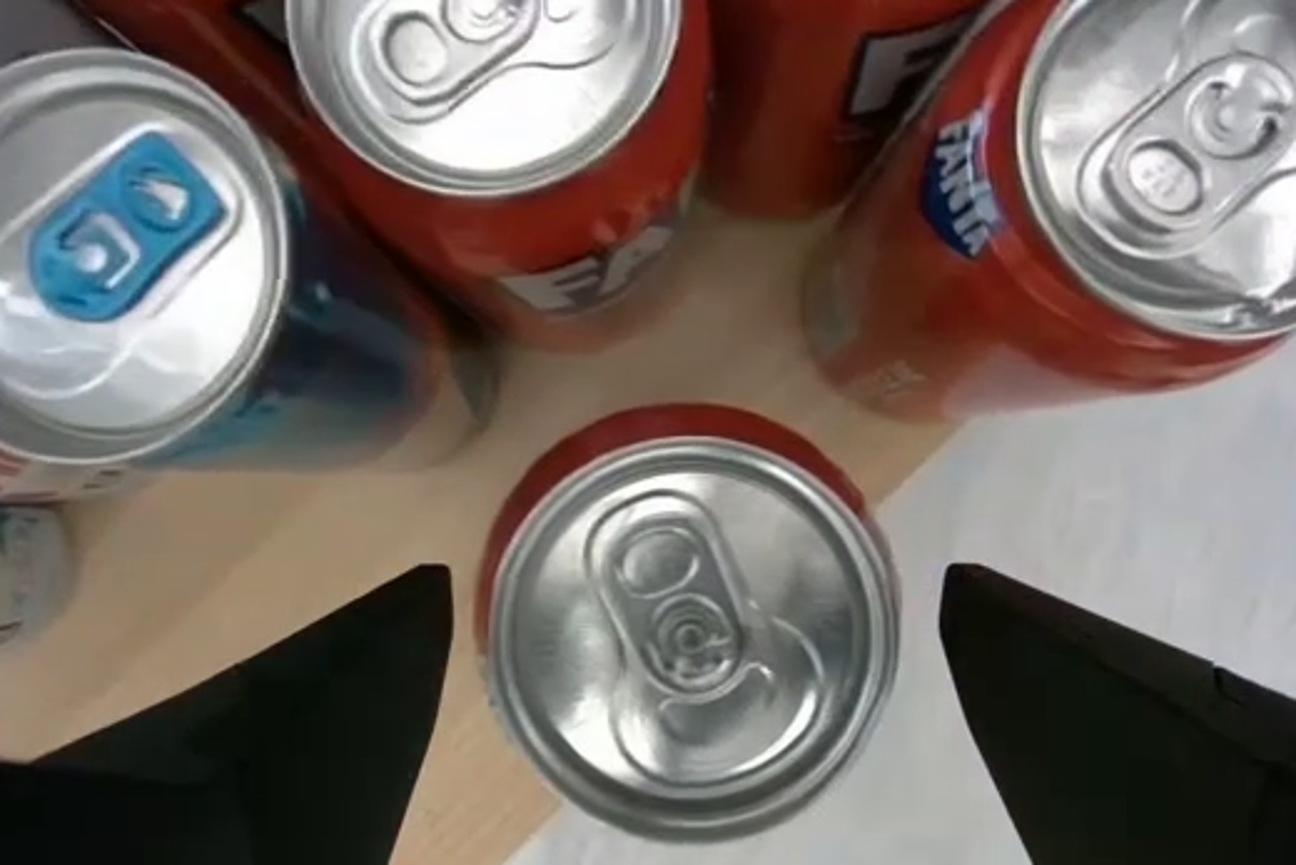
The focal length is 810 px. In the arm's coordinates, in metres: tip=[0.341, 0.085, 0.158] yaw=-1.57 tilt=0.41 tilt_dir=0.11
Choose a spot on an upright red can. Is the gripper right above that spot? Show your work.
Upright red can: pixel (681, 621)
Spot straight below the gripper: (689, 597)
Gap right in the picture ≈ -0.001 m
Gap up in the picture ≈ -0.001 m
Picture right, in the arm's axes = (cos(yaw), sin(yaw)) = (cos(-1.57), sin(-1.57)) = (0.001, -1.000)
Picture up, in the arm's axes = (-sin(yaw), cos(yaw)) = (1.000, 0.001)
Move = gap right × picture right + gap up × picture up = -0.001 × (0.001, -1.000) + (-0.001) × (1.000, 0.001) = (-0.001, 0.001) m
New position = tip + move = (0.341, 0.085) + (-0.001, 0.001) = (0.340, 0.086) m
Length of the move = √((-0.001)² + 0.001²) = 0.001 m
Lined up (within 0.02 m)? 0.001 < 0.02, so yes
